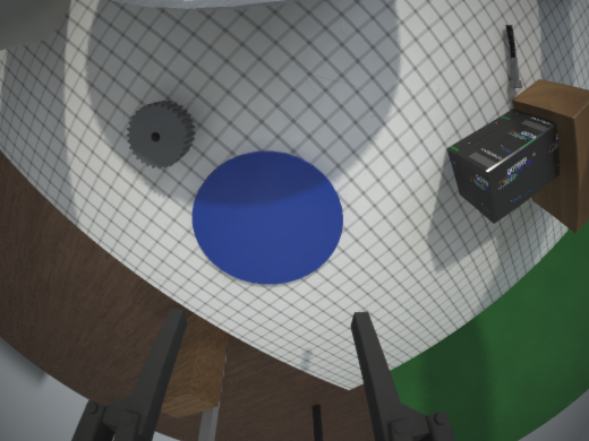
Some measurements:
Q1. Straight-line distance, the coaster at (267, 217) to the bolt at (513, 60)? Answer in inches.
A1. Just about 8.1 in.

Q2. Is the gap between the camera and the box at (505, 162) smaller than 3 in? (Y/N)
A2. N

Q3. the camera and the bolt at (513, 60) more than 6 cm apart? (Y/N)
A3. Y

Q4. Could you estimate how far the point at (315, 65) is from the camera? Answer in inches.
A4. The point at (315, 65) sits about 5.3 in away.

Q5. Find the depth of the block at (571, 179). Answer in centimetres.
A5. Approximately 11.7 cm.

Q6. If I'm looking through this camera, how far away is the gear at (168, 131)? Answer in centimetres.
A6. Roughly 13.1 cm.

